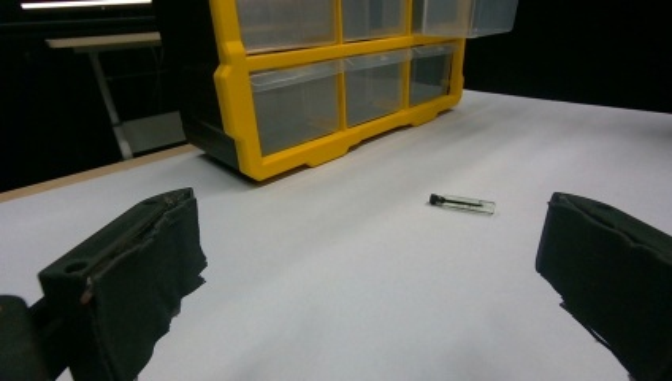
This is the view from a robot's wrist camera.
Q1. Estimate depth: the spot at pixel [311, 118].
A1. Approx. 374 mm

Q2. I need to know which of the spot at pixel [102, 191] and the spot at pixel [528, 51] is farther from the camera.
A2. The spot at pixel [528, 51]

Q3. how far past the spot at pixel [422, 308] is the spot at pixel [34, 70], depth-wise
A3. Approx. 879 mm

